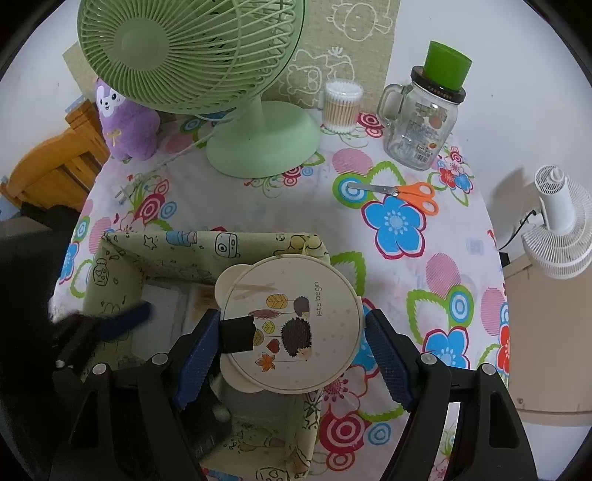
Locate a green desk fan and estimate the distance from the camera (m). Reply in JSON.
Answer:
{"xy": [229, 93], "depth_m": 0.156}

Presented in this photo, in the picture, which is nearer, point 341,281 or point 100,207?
point 341,281

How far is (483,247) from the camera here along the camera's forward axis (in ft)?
0.769

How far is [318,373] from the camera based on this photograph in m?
0.102

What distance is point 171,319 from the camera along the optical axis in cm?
17.9

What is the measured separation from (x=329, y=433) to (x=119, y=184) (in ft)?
1.554

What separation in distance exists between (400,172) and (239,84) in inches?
9.40

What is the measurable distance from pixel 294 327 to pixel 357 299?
35mm

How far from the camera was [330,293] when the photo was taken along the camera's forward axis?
0.374 ft

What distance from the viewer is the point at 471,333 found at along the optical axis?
0.195 meters

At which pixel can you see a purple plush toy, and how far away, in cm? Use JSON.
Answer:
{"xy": [126, 122], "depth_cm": 24.6}

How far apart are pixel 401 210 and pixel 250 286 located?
0.222 m

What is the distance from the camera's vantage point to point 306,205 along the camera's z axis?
10.37 inches

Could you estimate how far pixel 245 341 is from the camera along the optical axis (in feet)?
0.349

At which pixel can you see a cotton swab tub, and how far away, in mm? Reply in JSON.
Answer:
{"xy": [342, 106], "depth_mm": 267}

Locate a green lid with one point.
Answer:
[447,66]

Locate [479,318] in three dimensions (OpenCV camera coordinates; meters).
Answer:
(0.226, 0.080, 0.201)

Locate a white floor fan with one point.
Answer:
(559, 229)

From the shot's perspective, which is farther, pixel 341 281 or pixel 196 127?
pixel 196 127

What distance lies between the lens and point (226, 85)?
0.450 ft

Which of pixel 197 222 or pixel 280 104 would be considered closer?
pixel 197 222

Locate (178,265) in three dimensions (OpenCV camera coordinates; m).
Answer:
(-0.096, 0.010, 0.172)
